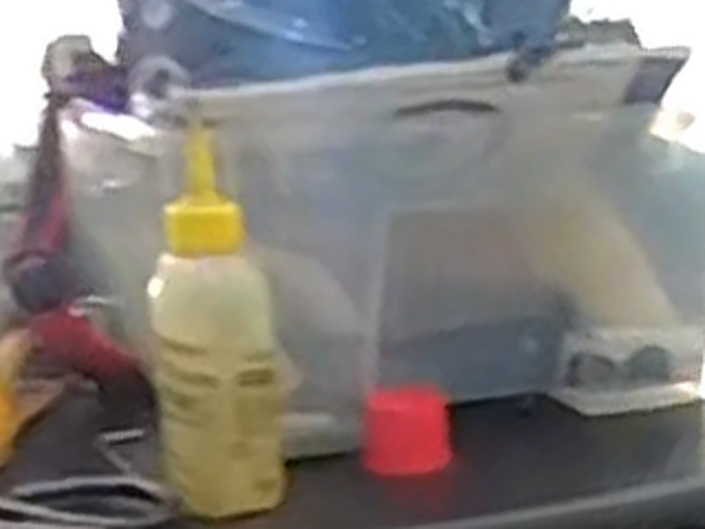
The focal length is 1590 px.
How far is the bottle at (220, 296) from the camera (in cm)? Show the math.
Endpoints: (194, 123), (241, 517)
Physical size ≈ 14.6 cm
Apparent size = √((241 − 194)² + (517 − 123)²) = 397 px
Distance from the camera = focal length × physical size ÷ apparent size = 1590 × 14.6 ÷ 397 = 58.5 cm
